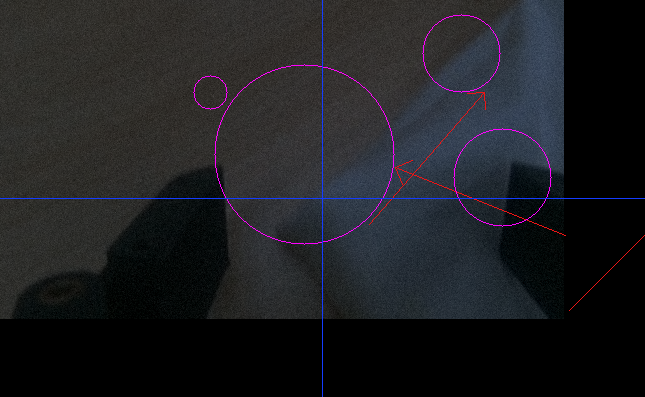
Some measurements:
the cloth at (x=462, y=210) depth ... 94 mm.
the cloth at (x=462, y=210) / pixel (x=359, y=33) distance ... 71 mm.
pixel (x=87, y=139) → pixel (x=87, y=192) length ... 16 mm.
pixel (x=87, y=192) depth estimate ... 123 mm.
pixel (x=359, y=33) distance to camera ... 141 mm.
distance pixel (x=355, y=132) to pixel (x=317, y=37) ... 34 mm.
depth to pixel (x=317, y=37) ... 141 mm.
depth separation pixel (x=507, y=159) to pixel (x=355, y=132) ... 28 mm.
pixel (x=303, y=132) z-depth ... 128 mm.
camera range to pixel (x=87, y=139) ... 129 mm.
